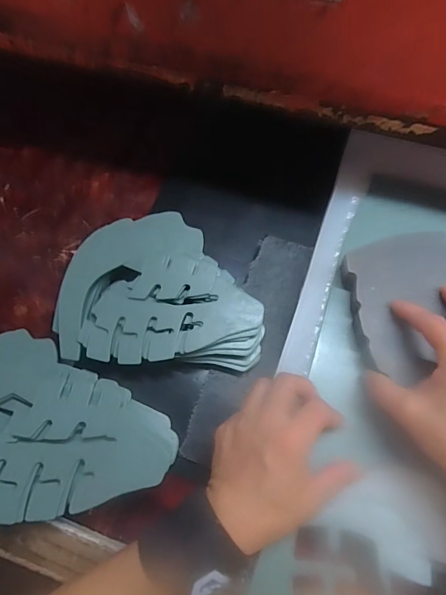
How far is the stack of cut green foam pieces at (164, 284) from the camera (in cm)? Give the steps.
Edge pixels: (55, 309), (263, 309)
Actual size ≈ 20.7 cm
Apparent size = 263 − 55 = 208 px
Focal length ≈ 400 px
Distance from the camera = focal length × actual size ÷ apparent size = 400 × 20.7 ÷ 208 = 39.8 cm
